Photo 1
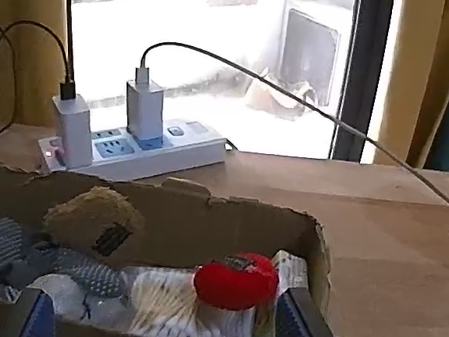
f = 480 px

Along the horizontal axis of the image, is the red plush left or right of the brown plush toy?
right
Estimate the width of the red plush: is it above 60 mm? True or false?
false
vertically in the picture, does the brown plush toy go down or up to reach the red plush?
down
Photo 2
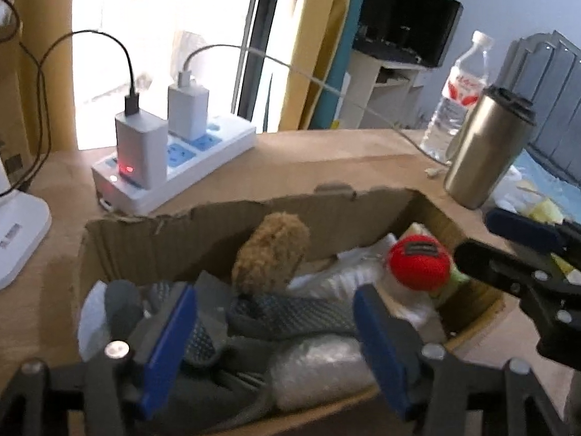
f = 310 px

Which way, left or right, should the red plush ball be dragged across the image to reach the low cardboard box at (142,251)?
left
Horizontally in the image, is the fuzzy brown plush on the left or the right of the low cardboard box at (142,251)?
right
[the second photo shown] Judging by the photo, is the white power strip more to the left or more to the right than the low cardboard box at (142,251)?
right
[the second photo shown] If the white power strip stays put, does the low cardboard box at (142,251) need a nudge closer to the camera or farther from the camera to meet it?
farther
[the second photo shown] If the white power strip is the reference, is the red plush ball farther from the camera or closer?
closer
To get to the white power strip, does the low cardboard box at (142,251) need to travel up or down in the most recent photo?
up
